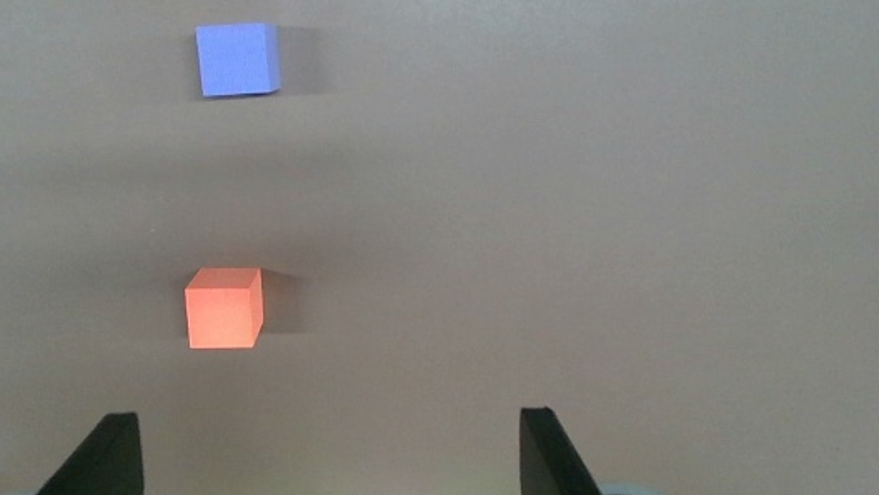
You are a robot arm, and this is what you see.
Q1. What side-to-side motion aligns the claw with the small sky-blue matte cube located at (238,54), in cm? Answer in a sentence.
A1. Relative to the jaws, the side-to-side position of the small sky-blue matte cube located at (238,54) is 10.2 cm left.

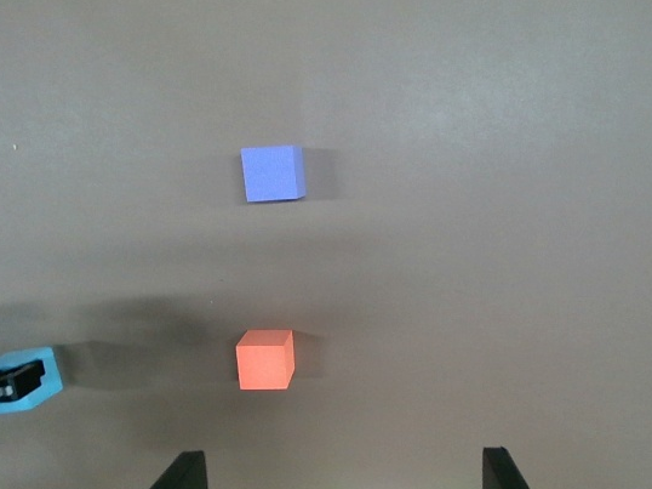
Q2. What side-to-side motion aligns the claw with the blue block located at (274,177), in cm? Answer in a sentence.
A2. Relative to the jaws, the side-to-side position of the blue block located at (274,177) is 10.2 cm left.

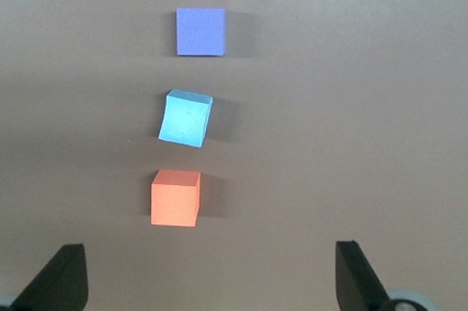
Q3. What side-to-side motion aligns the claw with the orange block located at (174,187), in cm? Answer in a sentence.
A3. Relative to the jaws, the side-to-side position of the orange block located at (174,187) is 7.5 cm left.

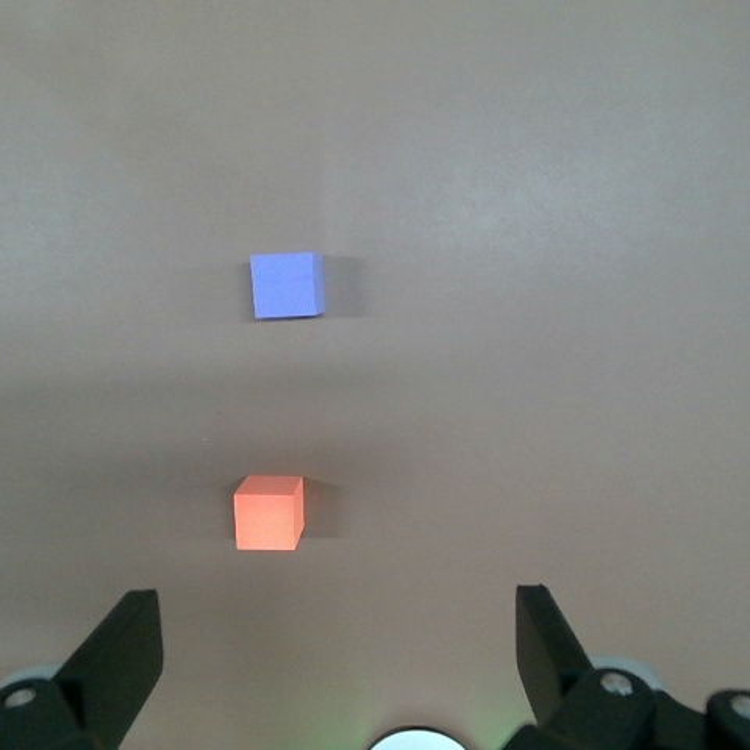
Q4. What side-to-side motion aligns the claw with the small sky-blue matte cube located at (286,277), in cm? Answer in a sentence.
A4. Relative to the jaws, the side-to-side position of the small sky-blue matte cube located at (286,277) is 7.3 cm left.

